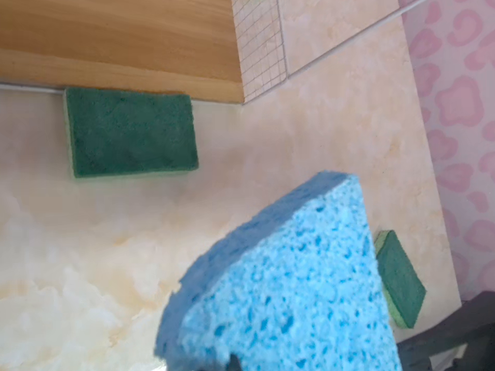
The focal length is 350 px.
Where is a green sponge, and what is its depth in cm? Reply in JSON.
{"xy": [130, 129], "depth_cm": 30.2}
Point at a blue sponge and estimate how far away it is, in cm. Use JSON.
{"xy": [278, 300], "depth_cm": 9.4}
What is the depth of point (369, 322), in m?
0.11
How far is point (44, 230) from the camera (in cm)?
26.9
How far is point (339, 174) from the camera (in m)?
0.11
